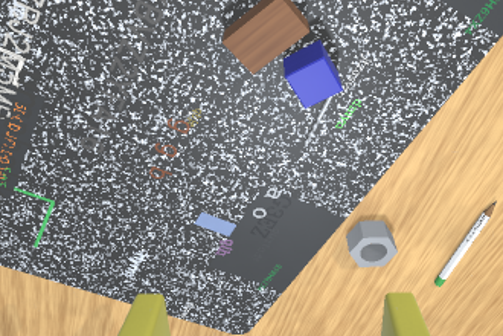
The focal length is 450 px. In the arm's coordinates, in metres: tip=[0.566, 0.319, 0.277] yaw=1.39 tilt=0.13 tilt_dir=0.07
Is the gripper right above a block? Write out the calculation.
Block: at (265, 31)
Spot straight below the gripper: (271, 40)
Gap right in the picture ≈ -0.003 m
Gap up in the picture ≈ 0.007 m
Picture right, in the arm's axes = (cos(yaw), sin(yaw)) = (cos(1.39), sin(1.39)) = (0.180, 0.984)
Picture up, in the arm's axes = (-sin(yaw), cos(yaw)) = (-0.984, 0.180)
Move = gap right * picture right + gap up * picture up = -0.003 * (0.180, 0.984) + 0.007 * (-0.984, 0.180) = (-0.007, -0.002) m
New position = tip + move = (0.566, 0.319) + (-0.007, -0.002) = (0.559, 0.317) m
Distance to move = sqrt((-0.007)^2 + (-0.002)^2) = 0.007 m
Lined up (within 0.02 m)? 0.007 < 0.02, so yes
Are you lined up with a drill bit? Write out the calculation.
Drill bit: at (319, 118)
Spot straight below the gripper: (271, 40)
Gap right in the picture ≈ 0.036 m
Gap up in the picture ≈ -0.075 m
Picture right, in the arm's axes = (cos(yaw), sin(yaw)) = (cos(1.39), sin(1.39)) = (0.180, 0.984)
Picture up, in the arm's axes = (-sin(yaw), cos(yaw)) = (-0.984, 0.180)
Move = gap right * picture right + gap up * picture up = 0.036 * (0.180, 0.984) + (-0.075) * (-0.984, 0.180) = (0.080, 0.022) m
New position = tip + move = (0.566, 0.319) + (0.080, 0.022) = (0.646, 0.341) m
Distance to move = sqrt(0.080^2 + 0.022^2) = 0.083 m
Lined up (within 0.02 m)? 0.083 >= 0.02, so no
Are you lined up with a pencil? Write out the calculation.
Pencil: at (465, 245)
Spot straight below the gripper: (271, 40)
Gap right in the picture ≈ 0.178 m
Gap up in the picture ≈ -0.221 m
Picture right, in the arm's axes = (cos(yaw), sin(yaw)) = (cos(1.39), sin(1.39)) = (0.180, 0.984)
Picture up, in the arm's axes = (-sin(yaw), cos(yaw)) = (-0.984, 0.180)
Move = gap right * picture right + gap up * picture up = 0.178 * (0.180, 0.984) + (-0.221) * (-0.984, 0.180) = (0.250, 0.135) m
New position = tip + move = (0.566, 0.319) + (0.250, 0.135) = (0.816, 0.454) m
Distance to move = sqrt(0.250^2 + 0.135^2) = 0.284 m
Lined up (within 0.02 m)? 0.284 >= 0.02, so no
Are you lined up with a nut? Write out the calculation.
Nut: at (375, 251)
Spot straight below the gripper: (271, 40)
Gap right in the picture ≈ 0.091 m
Gap up in the picture ≈ -0.222 m
Picture right, in the arm's axes = (cos(yaw), sin(yaw)) = (cos(1.39), sin(1.39)) = (0.180, 0.984)
Picture up, in the arm's axes = (-sin(yaw), cos(yaw)) = (-0.984, 0.180)
Move = gap right * picture right + gap up * picture up = 0.091 * (0.180, 0.984) + (-0.222) * (-0.984, 0.180) = (0.235, 0.050) m
New position = tip + move = (0.566, 0.319) + (0.235, 0.050) = (0.801, 0.369) m
Distance to move = sqrt(0.235^2 + 0.050^2) = 0.240 m
Lined up (within 0.02 m)? 0.240 >= 0.02, so no
